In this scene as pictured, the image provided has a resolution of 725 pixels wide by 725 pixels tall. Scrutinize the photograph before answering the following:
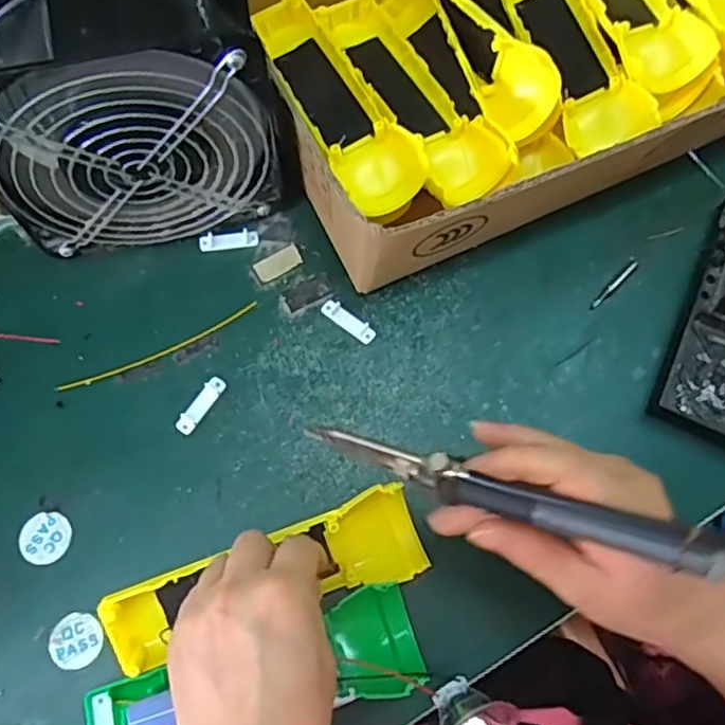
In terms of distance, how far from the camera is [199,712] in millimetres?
254

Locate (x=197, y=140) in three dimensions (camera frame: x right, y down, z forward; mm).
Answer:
(-86, -115, 337)

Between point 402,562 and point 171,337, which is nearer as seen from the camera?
point 402,562

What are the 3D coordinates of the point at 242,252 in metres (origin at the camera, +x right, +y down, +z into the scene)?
(-0.077, -0.071, 0.417)

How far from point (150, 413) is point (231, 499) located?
6.9 centimetres

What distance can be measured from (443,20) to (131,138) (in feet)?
0.714

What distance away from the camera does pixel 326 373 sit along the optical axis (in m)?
0.392

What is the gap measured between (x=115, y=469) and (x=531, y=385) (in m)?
0.248

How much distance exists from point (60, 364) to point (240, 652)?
0.220 m

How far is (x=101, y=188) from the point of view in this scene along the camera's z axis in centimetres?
34.9

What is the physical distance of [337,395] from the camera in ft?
1.272

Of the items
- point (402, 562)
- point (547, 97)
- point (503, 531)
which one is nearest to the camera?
point (503, 531)

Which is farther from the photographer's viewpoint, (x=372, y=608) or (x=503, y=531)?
(x=372, y=608)

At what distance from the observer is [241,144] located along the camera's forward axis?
0.347 metres

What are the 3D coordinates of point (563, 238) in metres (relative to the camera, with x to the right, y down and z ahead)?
(0.133, -0.082, 0.433)

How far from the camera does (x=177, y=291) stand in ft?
1.341

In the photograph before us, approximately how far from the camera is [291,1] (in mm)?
419

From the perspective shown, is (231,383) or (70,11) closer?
(70,11)

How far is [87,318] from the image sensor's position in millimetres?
400

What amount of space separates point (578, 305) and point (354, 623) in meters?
0.235

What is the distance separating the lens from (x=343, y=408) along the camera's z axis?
38.5cm

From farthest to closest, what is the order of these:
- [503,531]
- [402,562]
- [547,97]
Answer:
[547,97], [402,562], [503,531]

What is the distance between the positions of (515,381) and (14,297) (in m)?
0.314
